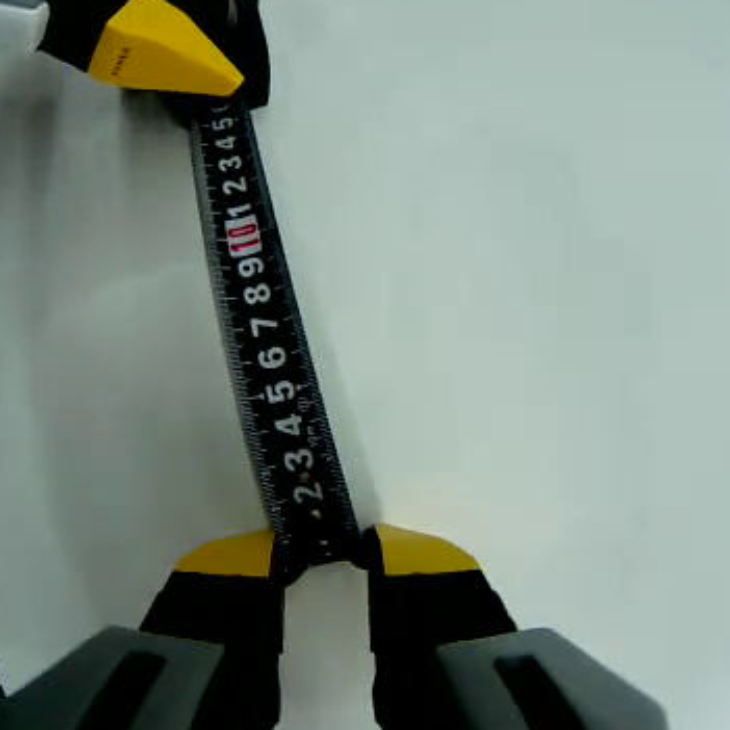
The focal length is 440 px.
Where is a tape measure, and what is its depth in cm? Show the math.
Location: (285, 421)
Edge pixels: (224, 345), (303, 324)
Size in the image = sqrt((303 - 224)^2 + (345 - 324)^2) = 82 px
Real size: about 2.3 cm
Distance = focal length * real size / size in the image = 440 * 2.3 / 82 = 12.3 cm
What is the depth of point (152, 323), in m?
0.14
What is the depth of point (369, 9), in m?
0.17
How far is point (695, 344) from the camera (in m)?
0.13
